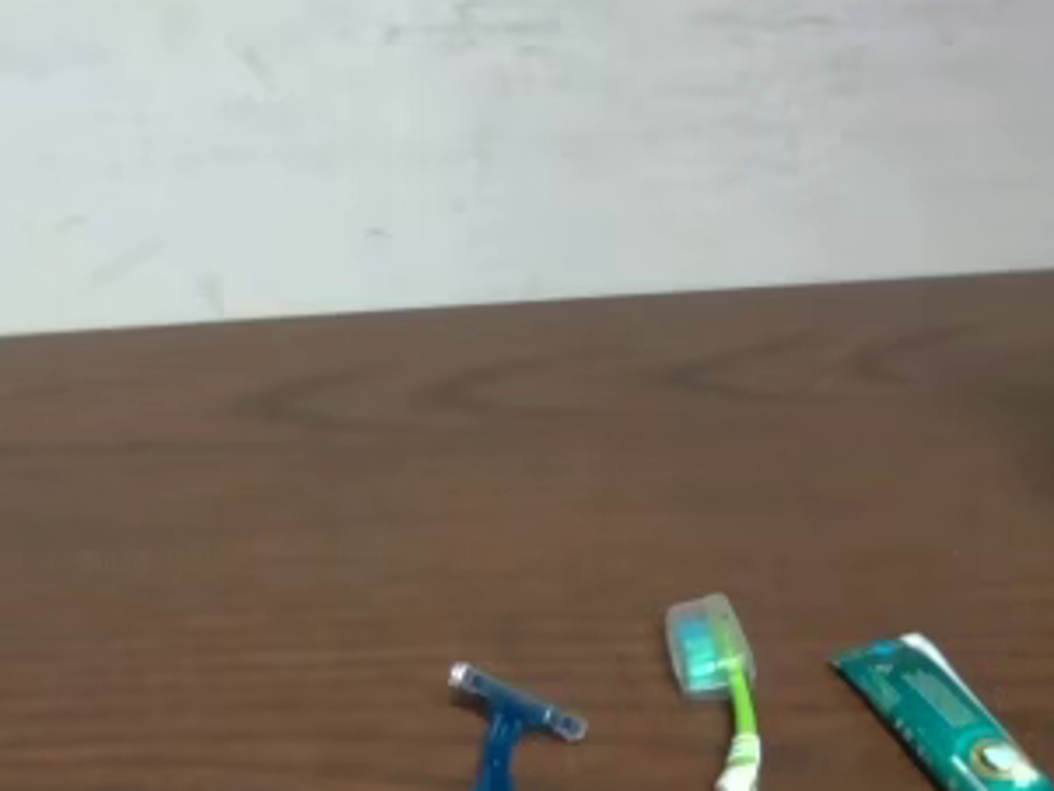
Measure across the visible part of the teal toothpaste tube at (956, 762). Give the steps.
Real size ≈ 2.5 cm
Opposite edges: (933, 783), (1000, 726)
Apparent size = √((1000 - 933)² + (783 - 726)²) = 88 px
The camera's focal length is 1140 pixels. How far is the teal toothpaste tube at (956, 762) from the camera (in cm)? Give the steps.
Depth = focal length · real size / apparent size = 1140 · 2.5 / 88 = 32.4 cm
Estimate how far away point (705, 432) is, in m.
0.501
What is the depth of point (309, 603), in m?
0.406
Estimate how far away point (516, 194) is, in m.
0.584
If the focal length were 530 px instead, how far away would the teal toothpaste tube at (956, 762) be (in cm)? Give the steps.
Depth = focal length · real size / apparent size = 530 · 2.5 / 88 = 15.1 cm
